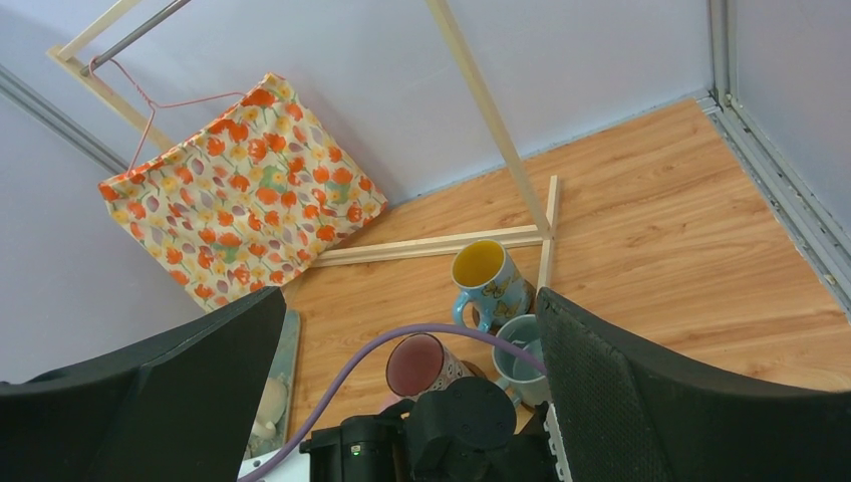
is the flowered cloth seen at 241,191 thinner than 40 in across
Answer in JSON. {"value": true}
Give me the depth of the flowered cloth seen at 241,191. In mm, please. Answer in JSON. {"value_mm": 826}
